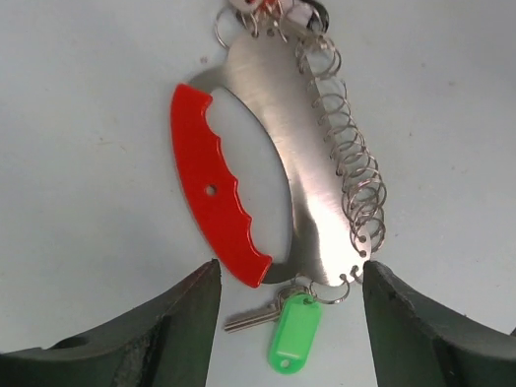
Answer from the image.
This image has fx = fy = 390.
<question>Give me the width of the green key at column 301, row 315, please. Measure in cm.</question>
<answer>I'd put it at 2.1 centimeters.</answer>
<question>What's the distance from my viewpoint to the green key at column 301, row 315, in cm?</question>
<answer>21.7 centimeters.</answer>
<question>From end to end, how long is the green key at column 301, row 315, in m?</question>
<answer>0.047 meters or so.</answer>
